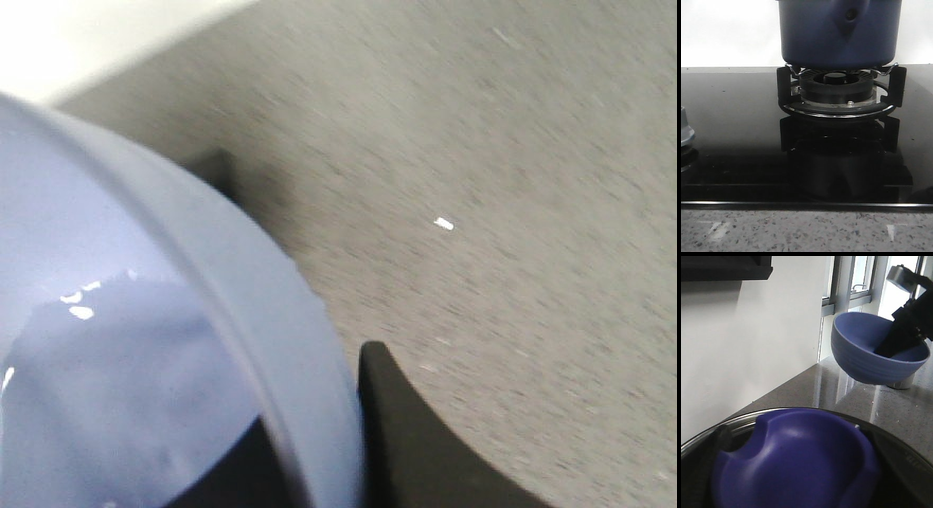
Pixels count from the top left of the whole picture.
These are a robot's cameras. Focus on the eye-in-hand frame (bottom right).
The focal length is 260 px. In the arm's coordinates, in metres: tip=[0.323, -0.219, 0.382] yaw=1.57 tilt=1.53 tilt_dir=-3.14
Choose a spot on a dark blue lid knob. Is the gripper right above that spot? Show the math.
Dark blue lid knob: at (795, 460)
Going straight down, the gripper lands at: (794, 444)
Gap right in the picture ≈ 0.000 m
Gap up in the picture ≈ -0.019 m
Picture right, in the arm's axes = (cos(yaw), sin(yaw)) = (cos(1.57), sin(1.57)) = (0.001, 1.000)
Picture up, in the arm's axes = (-sin(yaw), cos(yaw)) = (-1.000, 0.001)
Move = gap right × picture right + gap up × picture up = 0.000 × (0.001, 1.000) + (-0.019) × (-1.000, 0.001) = (0.019, 0.000) m
Goal = tip + move = (0.323, -0.219) + (0.019, 0.000) = (0.342, -0.219) m
Length of the move = √(0.019² + 0.000²) = 0.019 m
Lined up (within 0.02 m)? 0.019 < 0.02, so yes
